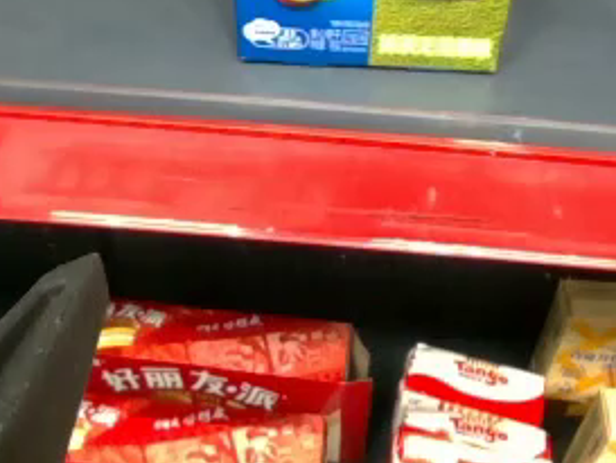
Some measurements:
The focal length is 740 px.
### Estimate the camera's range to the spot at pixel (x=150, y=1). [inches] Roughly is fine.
12 in

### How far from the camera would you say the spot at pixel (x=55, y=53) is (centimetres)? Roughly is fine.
28 cm

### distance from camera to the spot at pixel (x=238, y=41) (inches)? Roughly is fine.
11 in

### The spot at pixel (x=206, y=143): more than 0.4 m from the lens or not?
no

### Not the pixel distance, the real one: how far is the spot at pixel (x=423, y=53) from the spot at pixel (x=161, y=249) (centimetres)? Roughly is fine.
47 cm

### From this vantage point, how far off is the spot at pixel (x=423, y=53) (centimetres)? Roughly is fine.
27 cm

